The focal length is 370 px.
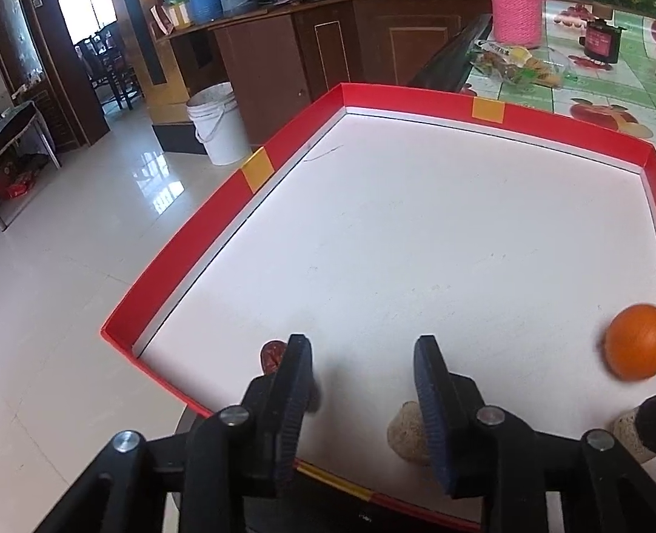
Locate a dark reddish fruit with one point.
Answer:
(273, 355)

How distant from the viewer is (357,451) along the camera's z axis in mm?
130

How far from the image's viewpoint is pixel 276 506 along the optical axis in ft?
0.40

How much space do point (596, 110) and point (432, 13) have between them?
3.686ft

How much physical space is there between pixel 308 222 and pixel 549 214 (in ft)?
0.47

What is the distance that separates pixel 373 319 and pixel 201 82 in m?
2.08

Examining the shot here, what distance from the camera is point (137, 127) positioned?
2738 millimetres

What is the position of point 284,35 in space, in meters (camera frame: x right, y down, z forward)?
(-0.188, -0.891, 1.251)

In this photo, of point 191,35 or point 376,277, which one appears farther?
point 191,35

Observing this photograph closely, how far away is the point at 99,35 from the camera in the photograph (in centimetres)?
291.9

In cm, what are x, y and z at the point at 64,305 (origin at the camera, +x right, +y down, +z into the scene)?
(-122.0, 19.5, 140.7)

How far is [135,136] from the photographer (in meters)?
2.60

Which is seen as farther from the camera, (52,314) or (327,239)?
(52,314)

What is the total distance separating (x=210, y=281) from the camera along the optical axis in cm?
19.8

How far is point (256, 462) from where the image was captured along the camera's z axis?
0.07m

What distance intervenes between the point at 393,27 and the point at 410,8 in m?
0.11

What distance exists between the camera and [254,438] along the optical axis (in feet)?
0.25
